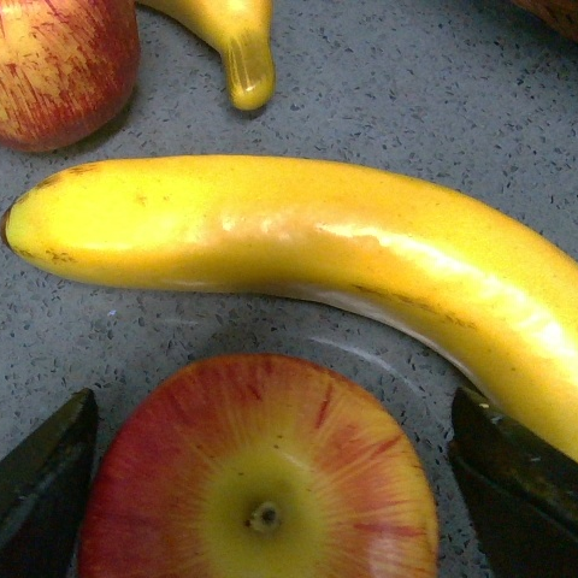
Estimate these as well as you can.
Which direction should the streaked apple near (259, 466) be pushed, toward the camera or away from the camera, so it ends up the same distance from the lens as the curved banana near (403, 252)? Format: JSON
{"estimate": "away from the camera"}
Suppose someone at the camera is told the curved banana near (403, 252) is rightward of the streaked apple near (259, 466). Were they told the truth? Format: JSON
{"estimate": "yes"}
To group a napkin with the curved banana near (403, 252), which side of the photo, right or left, should it be placed on? Format: JSON
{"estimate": "right"}
